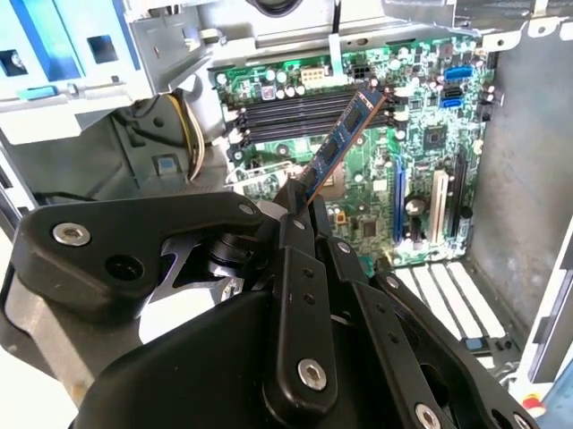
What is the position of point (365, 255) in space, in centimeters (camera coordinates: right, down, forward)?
(9.4, 4.8, 41.4)

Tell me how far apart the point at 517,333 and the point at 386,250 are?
148mm

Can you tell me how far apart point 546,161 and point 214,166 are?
287mm

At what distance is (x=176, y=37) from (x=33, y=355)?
207 mm

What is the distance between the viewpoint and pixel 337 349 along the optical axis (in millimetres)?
80

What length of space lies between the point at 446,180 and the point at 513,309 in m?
0.14

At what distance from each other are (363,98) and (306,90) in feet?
0.62

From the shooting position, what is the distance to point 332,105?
0.32 meters

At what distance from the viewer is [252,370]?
66mm

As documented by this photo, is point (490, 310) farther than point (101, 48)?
Yes

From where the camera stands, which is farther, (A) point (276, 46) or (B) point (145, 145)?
(B) point (145, 145)

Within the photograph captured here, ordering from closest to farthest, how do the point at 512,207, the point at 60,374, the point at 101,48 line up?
the point at 60,374, the point at 101,48, the point at 512,207

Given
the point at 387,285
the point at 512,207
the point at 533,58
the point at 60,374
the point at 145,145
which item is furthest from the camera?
the point at 145,145

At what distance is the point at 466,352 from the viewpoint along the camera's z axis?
0.10 metres

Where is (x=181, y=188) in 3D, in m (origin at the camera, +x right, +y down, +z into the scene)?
(-0.098, -0.024, 0.333)

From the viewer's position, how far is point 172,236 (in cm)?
8.5

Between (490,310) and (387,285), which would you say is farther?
(490,310)

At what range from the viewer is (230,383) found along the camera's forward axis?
0.202 ft

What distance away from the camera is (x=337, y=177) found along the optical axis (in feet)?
1.18

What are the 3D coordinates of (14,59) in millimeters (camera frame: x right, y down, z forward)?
(-125, -72, 162)

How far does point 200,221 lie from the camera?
97 millimetres

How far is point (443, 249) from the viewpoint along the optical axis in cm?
41.1

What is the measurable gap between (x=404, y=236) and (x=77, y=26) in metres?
0.35
